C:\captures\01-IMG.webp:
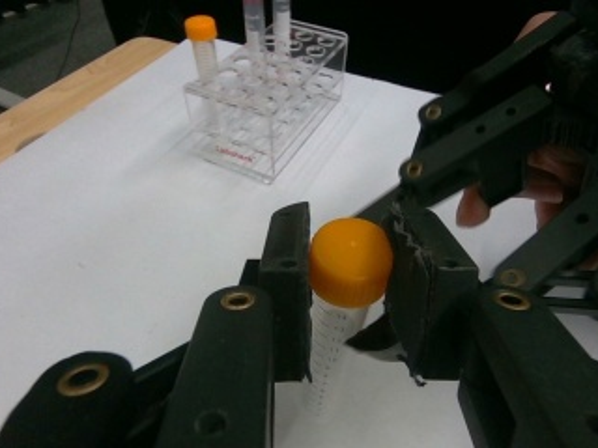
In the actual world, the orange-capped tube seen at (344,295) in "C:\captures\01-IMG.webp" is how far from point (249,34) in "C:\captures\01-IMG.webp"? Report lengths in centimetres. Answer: 33.3 centimeters
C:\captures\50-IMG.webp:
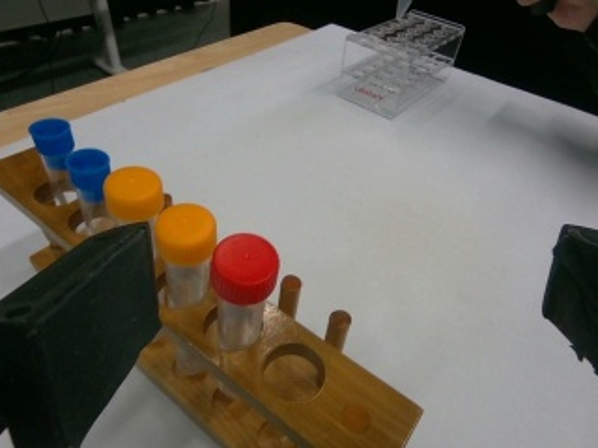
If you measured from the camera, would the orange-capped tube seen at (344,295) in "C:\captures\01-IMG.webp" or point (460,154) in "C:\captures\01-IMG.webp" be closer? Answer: the orange-capped tube seen at (344,295) in "C:\captures\01-IMG.webp"
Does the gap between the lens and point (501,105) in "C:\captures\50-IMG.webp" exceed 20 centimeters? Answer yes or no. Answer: yes
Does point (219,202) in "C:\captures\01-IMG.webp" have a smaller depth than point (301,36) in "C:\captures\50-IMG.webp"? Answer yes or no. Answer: yes
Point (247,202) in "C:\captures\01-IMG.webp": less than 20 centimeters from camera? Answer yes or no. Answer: no
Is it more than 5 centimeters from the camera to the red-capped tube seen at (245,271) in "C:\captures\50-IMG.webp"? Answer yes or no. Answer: yes
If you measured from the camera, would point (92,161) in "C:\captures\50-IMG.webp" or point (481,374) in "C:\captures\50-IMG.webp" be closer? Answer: point (92,161) in "C:\captures\50-IMG.webp"
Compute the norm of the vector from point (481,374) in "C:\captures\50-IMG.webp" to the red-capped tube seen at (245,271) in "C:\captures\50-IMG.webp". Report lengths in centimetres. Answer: 19.3 centimeters
